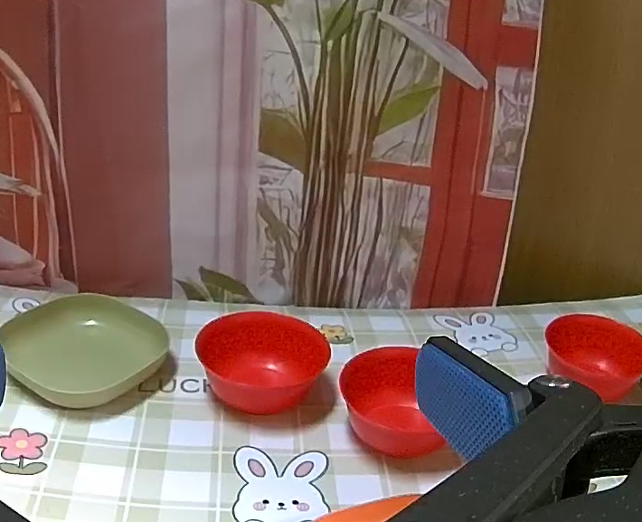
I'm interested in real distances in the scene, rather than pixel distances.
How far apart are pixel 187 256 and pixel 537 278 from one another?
410mm

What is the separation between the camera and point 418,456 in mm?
517

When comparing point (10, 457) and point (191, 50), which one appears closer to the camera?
point (10, 457)

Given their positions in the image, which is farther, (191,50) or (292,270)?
(292,270)

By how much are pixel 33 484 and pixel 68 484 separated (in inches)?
1.03

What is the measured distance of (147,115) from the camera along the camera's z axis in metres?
0.621

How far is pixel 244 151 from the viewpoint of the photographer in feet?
2.163

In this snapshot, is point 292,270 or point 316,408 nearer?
point 316,408

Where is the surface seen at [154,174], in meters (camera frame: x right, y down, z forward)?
(-0.167, -0.087, 0.659)

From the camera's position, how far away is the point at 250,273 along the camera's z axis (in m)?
0.745

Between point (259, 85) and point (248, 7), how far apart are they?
0.253ft

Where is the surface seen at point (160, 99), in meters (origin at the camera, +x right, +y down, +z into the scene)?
(-0.151, -0.152, 0.613)

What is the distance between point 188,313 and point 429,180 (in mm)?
287

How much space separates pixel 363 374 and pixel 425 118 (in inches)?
10.50

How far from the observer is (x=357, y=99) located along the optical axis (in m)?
0.645

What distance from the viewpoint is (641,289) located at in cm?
80.0

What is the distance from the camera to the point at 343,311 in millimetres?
729

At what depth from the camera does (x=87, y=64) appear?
0.577 meters

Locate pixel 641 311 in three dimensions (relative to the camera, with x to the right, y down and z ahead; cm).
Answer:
(38.8, 7.0, 74.5)

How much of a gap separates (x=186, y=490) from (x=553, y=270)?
508 millimetres

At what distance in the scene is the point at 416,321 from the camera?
2.348 ft

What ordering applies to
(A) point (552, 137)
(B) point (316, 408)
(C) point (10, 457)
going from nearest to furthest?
(C) point (10, 457)
(B) point (316, 408)
(A) point (552, 137)

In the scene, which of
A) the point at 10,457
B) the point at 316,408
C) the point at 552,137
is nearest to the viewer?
the point at 10,457
